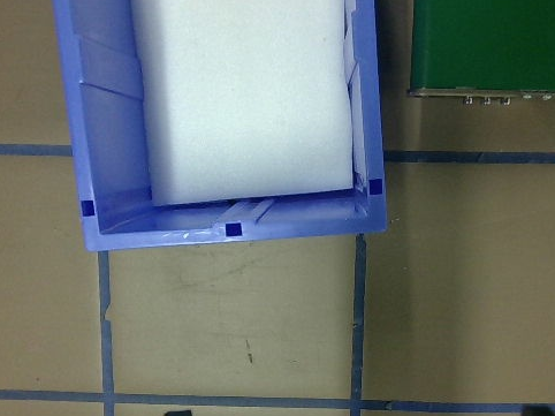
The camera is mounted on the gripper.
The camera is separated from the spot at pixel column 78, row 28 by 14 in.
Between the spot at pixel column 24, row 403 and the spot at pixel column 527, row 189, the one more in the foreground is the spot at pixel column 527, row 189.
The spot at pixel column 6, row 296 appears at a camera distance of 21 in.
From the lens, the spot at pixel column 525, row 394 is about 19 in away.
